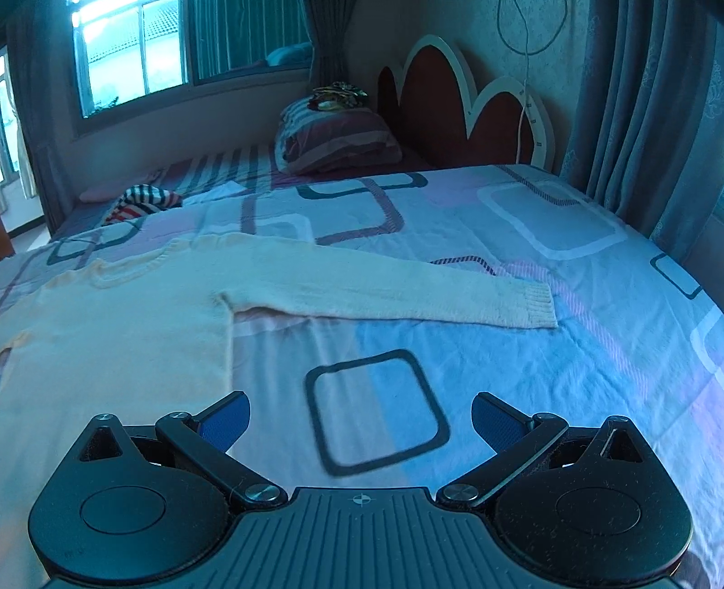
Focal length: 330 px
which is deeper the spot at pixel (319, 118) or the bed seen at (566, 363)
The farther one is the spot at pixel (319, 118).
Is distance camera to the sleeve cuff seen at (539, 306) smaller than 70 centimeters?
yes
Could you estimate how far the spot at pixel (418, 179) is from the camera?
The spot at pixel (418, 179) sits about 63.4 centimeters away.
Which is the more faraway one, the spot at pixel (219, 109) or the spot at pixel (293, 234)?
My answer is the spot at pixel (219, 109).
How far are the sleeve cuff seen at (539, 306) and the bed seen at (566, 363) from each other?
Close to 8.5 centimeters.
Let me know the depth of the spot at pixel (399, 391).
The depth is 28.9 centimeters.
